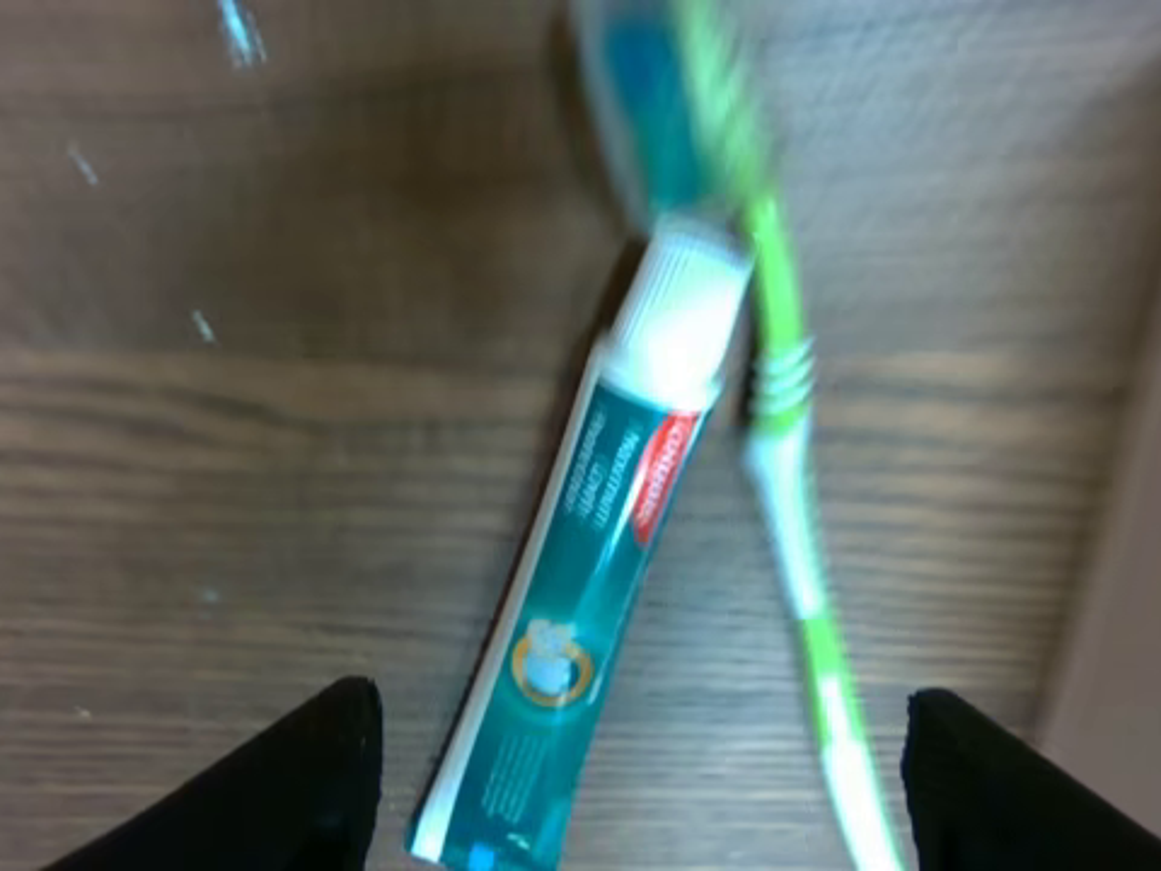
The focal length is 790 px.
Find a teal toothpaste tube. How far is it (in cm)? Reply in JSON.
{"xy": [489, 826], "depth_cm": 16.4}
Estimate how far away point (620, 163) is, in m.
0.128
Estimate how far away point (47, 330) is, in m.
0.135
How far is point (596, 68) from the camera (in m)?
0.120
